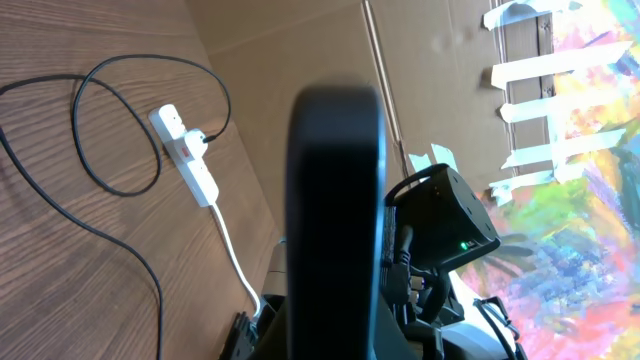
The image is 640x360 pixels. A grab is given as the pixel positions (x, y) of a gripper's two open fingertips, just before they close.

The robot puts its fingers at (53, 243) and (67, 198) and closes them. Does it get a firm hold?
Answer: Yes

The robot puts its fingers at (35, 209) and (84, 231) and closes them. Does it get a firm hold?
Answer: No

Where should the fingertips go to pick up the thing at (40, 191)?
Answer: [[47, 243], [74, 202]]

